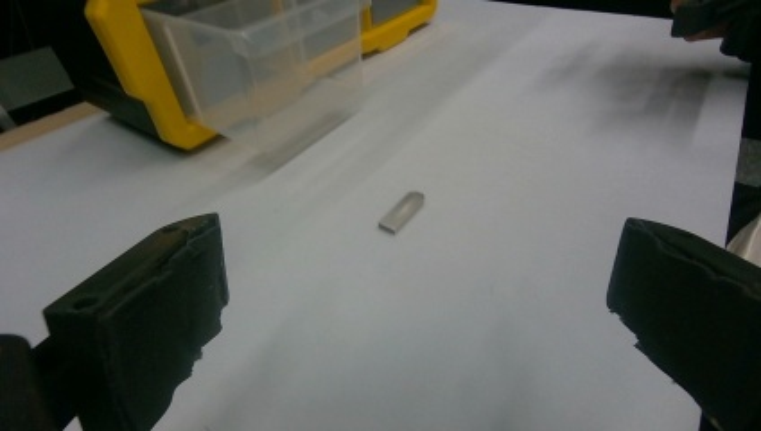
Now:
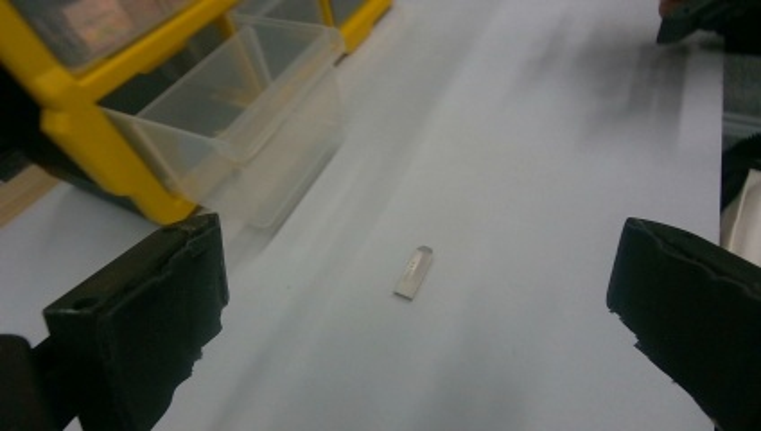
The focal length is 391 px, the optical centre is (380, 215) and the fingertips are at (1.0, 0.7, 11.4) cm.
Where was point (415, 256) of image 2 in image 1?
[406, 200]
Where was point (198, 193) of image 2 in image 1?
[213, 123]
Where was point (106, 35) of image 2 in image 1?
out of view
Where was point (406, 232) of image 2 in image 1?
[402, 179]
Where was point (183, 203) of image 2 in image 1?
[197, 129]
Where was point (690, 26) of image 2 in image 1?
[704, 20]
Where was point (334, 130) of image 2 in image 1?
[352, 95]
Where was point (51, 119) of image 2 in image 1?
[93, 3]
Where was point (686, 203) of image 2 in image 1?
[694, 194]
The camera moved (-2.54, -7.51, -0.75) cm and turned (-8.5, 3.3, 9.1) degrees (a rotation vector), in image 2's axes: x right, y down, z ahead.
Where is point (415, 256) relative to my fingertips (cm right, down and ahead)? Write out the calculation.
Same point in image 1: (406, 200)
Lens distortion: small
Corrected for the turn = (406, 200) rotated by (8.5, -3.3, -9.1) degrees = (376, 139)
Shift in y = 139 - 256 = -117 px
Pixels from centre = 139 - 215 = -76 px
Depth = (focal length * move down - pixels from centre * move ahead) / shift = (391 * (-7.51) - (-76) * (-0.75)) / (-117) = (-2936.41 - 57) / (-117) = -2993.41 / (-117) = 25.6 cm
Right of the camera = (x - centre x) * depth / focal length = (415 - 380) * 25.6 / 391 = 2.3 cm
Down from the camera = (y - centre y) * depth / focal length = (256 - 215) * 25.6 / 391 = 2.7 cm
Offset = (right, down, depth) - fingertips = (2.3, 2.7, 25.6) - (1.0, 0.7, 11.4) = (1.3, 2.0, 14.2) cm
Would the fingertips close on that exact spot? no
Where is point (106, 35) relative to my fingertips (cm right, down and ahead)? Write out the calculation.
Same point in image 1: out of view, so can't triangulate
Depth by eye ≈ 22.1 cm
Right of the camera ≈ -15.7 cm
Down from the camera ≈ -10.4 cm
Offset = (right, down, depth) - fingertips = (-15.7, -10.4, 22.1) - (1.0, 0.7, 11.4) = (-16.7, -11.1, 10.7) cm
Would the fingertips close on that exact spot? no
